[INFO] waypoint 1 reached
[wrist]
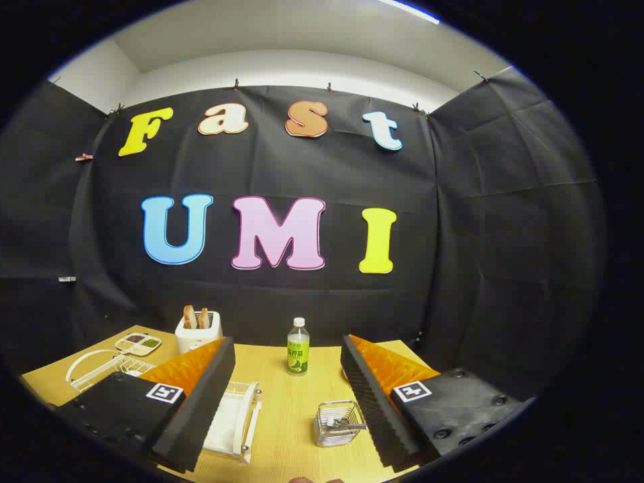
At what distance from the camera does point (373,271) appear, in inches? 34 inches, roughly.
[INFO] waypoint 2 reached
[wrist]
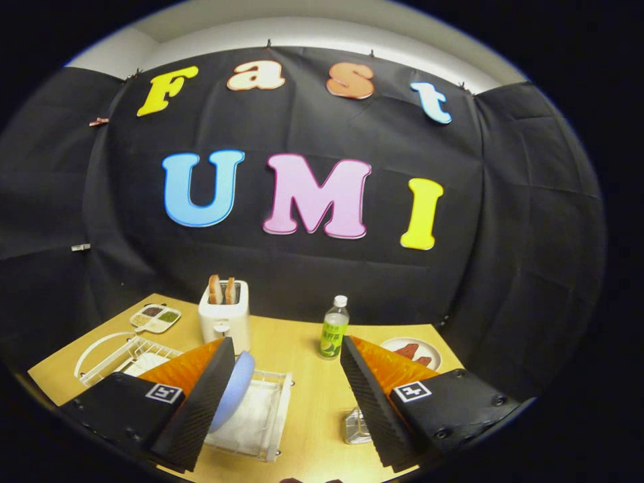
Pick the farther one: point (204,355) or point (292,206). That would be point (292,206).
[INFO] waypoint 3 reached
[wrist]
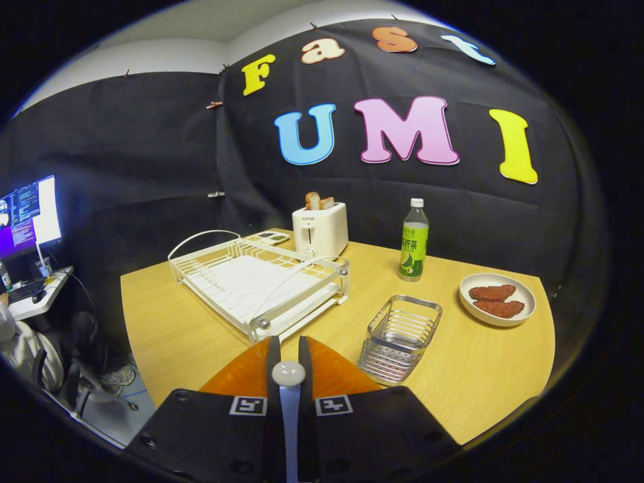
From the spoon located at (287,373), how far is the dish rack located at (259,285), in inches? Straight line: 16 inches.
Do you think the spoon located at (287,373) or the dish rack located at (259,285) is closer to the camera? The nearer one is the spoon.
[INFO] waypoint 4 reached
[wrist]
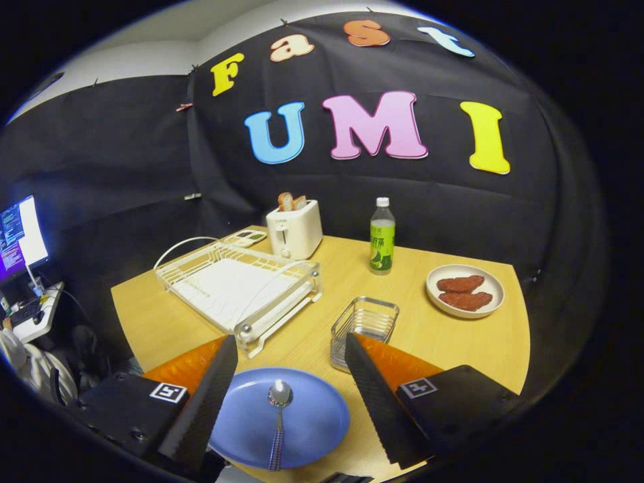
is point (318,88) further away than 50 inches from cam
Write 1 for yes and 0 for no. 0
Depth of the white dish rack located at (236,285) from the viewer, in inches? Its depth is about 20 inches.
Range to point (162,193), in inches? Around 34 inches.
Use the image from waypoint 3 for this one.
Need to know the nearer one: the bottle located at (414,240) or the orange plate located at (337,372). That would be the orange plate.
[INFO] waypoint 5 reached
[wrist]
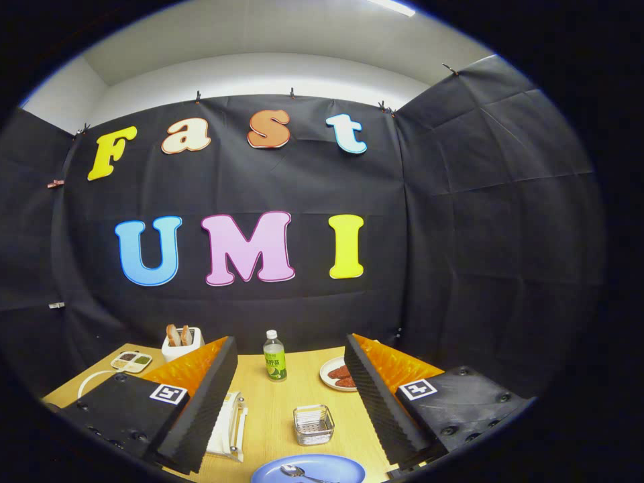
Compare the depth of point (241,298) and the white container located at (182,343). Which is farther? Probably point (241,298).
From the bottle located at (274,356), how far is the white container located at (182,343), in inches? I get 11 inches.
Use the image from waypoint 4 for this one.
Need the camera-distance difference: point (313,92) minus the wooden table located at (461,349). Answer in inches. 15 inches behind.
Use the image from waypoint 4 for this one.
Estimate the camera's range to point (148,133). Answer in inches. Around 28 inches.
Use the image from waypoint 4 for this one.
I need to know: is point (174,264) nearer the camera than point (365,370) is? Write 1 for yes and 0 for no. 0
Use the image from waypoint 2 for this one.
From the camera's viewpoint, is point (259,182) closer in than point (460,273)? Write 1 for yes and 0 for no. 1
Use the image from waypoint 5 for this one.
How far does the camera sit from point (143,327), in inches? Around 24 inches.
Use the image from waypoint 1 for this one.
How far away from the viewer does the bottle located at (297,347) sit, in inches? I'd say 20 inches.
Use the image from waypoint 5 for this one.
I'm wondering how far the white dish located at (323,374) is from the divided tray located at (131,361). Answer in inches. roughly 27 inches
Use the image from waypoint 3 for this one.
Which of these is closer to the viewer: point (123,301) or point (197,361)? Point (197,361) is closer to the camera.
